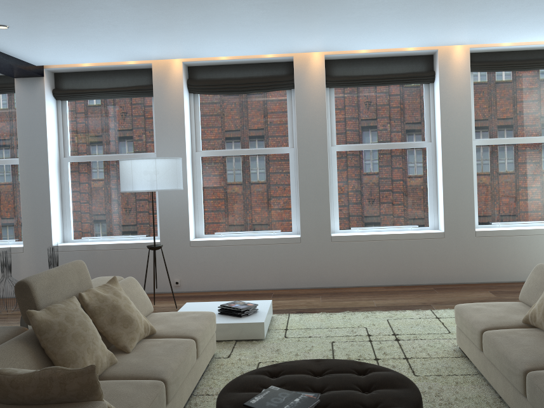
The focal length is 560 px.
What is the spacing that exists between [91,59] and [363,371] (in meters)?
5.41

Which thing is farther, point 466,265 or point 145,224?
point 145,224

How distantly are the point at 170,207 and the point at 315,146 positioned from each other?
2.05m

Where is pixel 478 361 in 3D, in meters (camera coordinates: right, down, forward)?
(1.44, 1.10, 3.89)

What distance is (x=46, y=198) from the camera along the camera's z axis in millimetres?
7529

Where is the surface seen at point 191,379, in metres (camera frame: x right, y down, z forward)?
(-0.53, 1.15, 3.77)

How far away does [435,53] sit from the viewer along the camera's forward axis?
722 cm

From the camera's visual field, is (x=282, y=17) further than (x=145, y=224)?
No

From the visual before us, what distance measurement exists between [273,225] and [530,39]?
3.96 m

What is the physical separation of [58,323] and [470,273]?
5.50m

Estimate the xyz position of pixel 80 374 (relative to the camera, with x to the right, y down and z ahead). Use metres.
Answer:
(-0.75, 0.66, 2.24)

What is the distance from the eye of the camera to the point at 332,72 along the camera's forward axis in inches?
293

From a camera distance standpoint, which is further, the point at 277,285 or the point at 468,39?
the point at 277,285

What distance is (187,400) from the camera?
3747 millimetres

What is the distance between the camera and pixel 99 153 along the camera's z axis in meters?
7.83

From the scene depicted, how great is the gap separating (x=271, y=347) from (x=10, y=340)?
2.39 m

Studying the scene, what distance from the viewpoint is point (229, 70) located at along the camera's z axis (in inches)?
297

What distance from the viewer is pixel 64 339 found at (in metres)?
3.03

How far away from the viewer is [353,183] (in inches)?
297

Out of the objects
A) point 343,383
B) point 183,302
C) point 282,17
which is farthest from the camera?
point 183,302

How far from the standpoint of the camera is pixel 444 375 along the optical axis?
395 centimetres

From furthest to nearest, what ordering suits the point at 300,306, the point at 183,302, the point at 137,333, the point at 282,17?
the point at 183,302, the point at 300,306, the point at 282,17, the point at 137,333

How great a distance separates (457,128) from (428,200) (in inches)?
40.4
